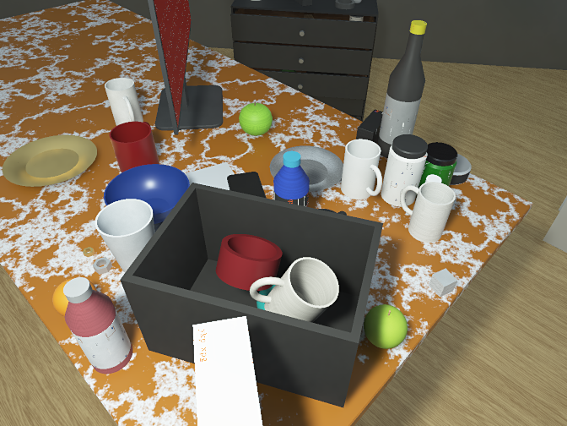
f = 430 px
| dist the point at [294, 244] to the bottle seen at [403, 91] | 43.9 cm |
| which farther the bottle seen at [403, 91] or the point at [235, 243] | The bottle seen at [403, 91] |
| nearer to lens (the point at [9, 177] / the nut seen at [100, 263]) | The nut seen at [100, 263] |
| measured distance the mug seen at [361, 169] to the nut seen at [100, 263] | 51.6 cm |
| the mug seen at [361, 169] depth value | 86.0 cm |
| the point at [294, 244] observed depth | 69.2 cm |
